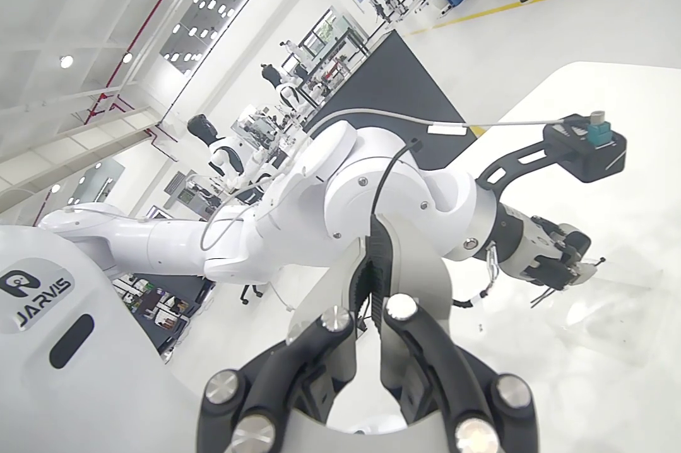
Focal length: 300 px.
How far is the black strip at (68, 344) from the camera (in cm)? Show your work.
Physical span ≈ 6.3 cm
Edges: (51, 365), (91, 316)
Span in pixels = sqrt((91 - 51)^2 + (365 - 316)^2) = 63 px
Distance from the camera = focal length * physical span / span in pixels = 300 * 6.3 / 63 = 30.0 cm
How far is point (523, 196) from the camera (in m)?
0.548
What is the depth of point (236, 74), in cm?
565.3
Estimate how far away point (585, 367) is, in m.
0.325
